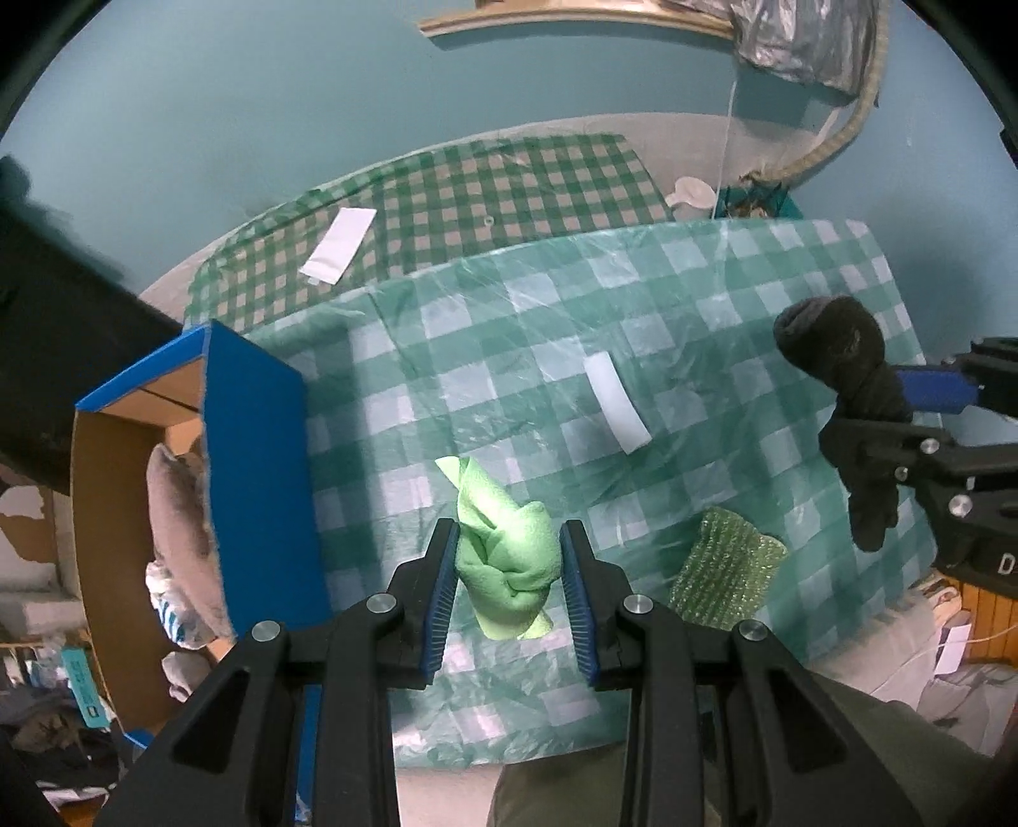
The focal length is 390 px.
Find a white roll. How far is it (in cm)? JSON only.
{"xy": [616, 404], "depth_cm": 25.1}
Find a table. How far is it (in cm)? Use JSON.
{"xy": [751, 268], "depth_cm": 27.5}
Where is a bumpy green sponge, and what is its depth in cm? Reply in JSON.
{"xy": [726, 560], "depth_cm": 21.6}
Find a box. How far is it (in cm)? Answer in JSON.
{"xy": [255, 458], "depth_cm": 20.1}
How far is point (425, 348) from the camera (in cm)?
28.0
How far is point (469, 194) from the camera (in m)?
0.708
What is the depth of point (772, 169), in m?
0.821
